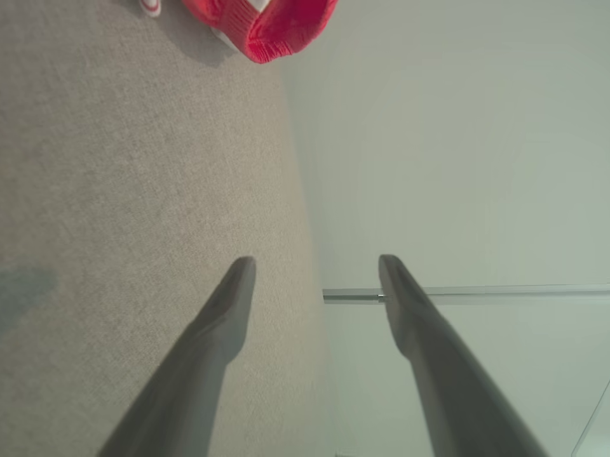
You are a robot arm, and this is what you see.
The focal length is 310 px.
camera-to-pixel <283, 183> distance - 0.345 metres
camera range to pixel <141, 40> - 0.155 metres
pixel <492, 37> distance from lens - 0.587 metres
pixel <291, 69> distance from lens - 0.685 metres
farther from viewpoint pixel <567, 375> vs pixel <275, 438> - pixel <567, 375>
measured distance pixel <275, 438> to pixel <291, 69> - 0.672 metres
